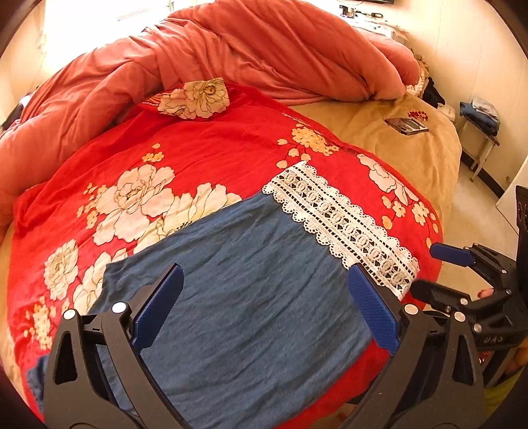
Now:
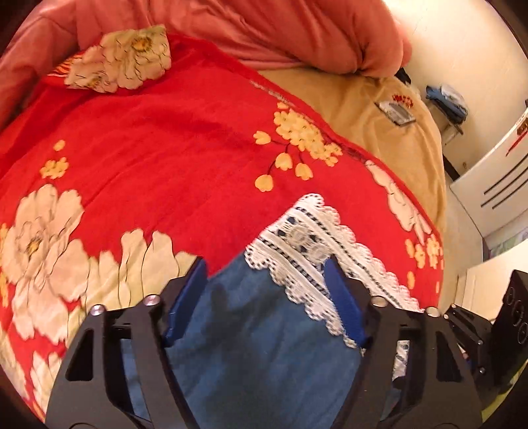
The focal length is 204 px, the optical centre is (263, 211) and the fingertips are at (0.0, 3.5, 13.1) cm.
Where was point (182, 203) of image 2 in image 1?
[236, 173]
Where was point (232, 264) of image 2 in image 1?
[255, 195]
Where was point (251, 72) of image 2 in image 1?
[283, 107]
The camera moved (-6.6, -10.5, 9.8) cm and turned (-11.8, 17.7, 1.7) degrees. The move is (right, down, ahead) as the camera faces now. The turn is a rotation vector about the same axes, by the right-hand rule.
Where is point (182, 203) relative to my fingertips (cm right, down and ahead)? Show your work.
In image 1: (236, 173)
Lens distortion: small
With the camera's turn undone = (236, 173) rotated by (11.8, -17.7, -1.7) degrees = (160, 122)
Parallax in y = 122 − 203 = -81 px
Pixels from centre = 122 − 211 = -89 px
Depth = (focal length × move down − pixels from centre × move ahead) ÷ parallax = (204 × (-10.5) − (-89) × 9.8) ÷ (-81) = (-2142 − (-872.2)) ÷ (-81) = -1269.8 ÷ (-81) = 15.7 cm
Right of the camera ≈ -6.6 cm
Down from the camera ≈ -0.6 cm
Offset = (right, down, depth) − fingertips = (-6.6, -0.6, 15.7) − (0.0, 3.5, 13.1) = (-6.6, -4.1, 2.6) cm
Is that point where the fingertips would close? no
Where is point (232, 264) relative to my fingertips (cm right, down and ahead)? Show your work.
In image 1: (255, 195)
Lens distortion: small
With the camera's turn undone = (255, 195) rotated by (11.8, -17.7, -1.7) degrees = (186, 150)
Parallax in y = 150 − 264 = -114 px
Pixels from centre = 150 − 211 = -61 px
Depth = (focal length × move down − pixels from centre × move ahead) ÷ parallax = (204 × (-10.5) − (-61) × 9.8) ÷ (-114) = (-2142 − (-597.8)) ÷ (-114) = -1544.2 ÷ (-114) = 13.5 cm
Right of the camera = (x − centre x) × depth ÷ focal length = (232 − 263) × 13.5 ÷ 204 = -2.1 cm
Down from the camera = (y − centre y) × depth ÷ focal length = (264 − 211) × 13.5 ÷ 204 = 3.5 cm
Offset = (right, down, depth) − fingertips = (-2.1, 3.5, 13.5) − (0.0, 3.5, 13.1) = (-2.1, 0.0, 0.4) cm
Is that point where the fingertips would close? maybe
